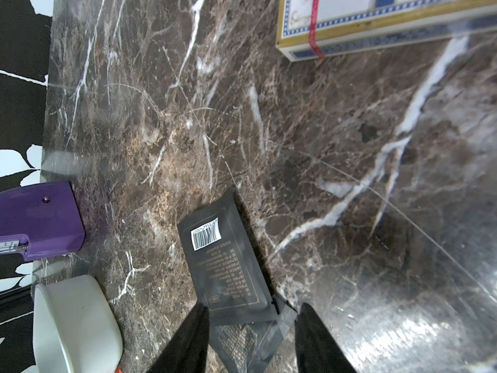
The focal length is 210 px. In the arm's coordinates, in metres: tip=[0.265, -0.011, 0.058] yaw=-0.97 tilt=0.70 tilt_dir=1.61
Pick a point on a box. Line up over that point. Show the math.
Box: pixel (356, 25)
Going straight down, the gripper lands at: (295, 267)
Error right in the image ≈ 0.032 m
Error up in the image ≈ 0.117 m
Image right, in the arm's axes = (cos(yaw), sin(yaw)) = (cos(-0.97), sin(-0.97)) = (0.565, -0.825)
Image up, in the arm's axes = (-sin(yaw), cos(yaw)) = (0.825, 0.565)
Move = error right × image right + error up × image up = 0.032 × (0.565, -0.825) + 0.117 × (0.825, 0.565) = (0.115, 0.040) m
Goal = tip + move = (0.265, -0.011) + (0.115, 0.040) = (0.380, 0.029) m
Length of the move = √(0.115² + 0.040²) = 0.122 m
Lined up before moving (within 0.02 m)? 0.122 ≥ 0.02, so no
